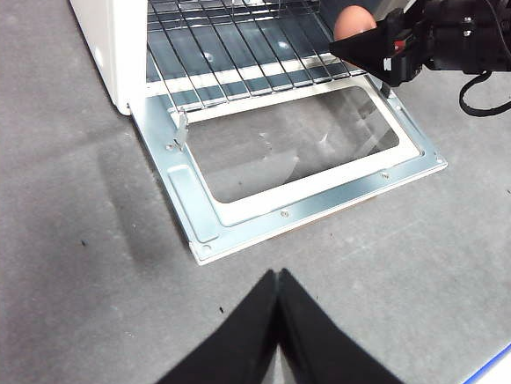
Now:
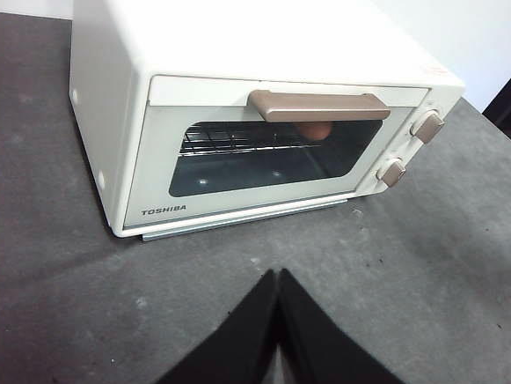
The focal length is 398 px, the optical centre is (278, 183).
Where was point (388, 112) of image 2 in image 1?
out of view
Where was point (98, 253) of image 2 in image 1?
[109, 131]
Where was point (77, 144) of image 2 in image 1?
[73, 22]
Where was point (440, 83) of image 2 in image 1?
out of view
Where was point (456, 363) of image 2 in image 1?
[460, 224]
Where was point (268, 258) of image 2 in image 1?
[277, 133]
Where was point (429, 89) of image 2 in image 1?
out of view
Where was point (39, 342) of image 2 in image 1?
[65, 212]
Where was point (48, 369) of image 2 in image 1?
[77, 234]
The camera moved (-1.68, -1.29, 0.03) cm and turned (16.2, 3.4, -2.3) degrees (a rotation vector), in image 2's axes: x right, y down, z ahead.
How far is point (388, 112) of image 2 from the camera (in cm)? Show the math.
Same point in image 1: out of view, so can't triangulate
Depth: about 36.2 cm
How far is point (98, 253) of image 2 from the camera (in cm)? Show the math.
Same point in image 1: (109, 131)
Lens distortion: small
Without the rotation = (109, 131) rotated by (-16.2, -3.4, 2.3) degrees = (80, 237)
Shift in x = 80 - 98 = -18 px
Pixels from centre = 80 - 278 = -198 px
Depth = (focal length * move right - pixels from centre * move ahead) / shift = (398 * (-1.68) - (-198) * 0.03) / (-18) = (-668.64 - (-5.94)) / (-18) = -662.7 / (-18) = 36.8 cm
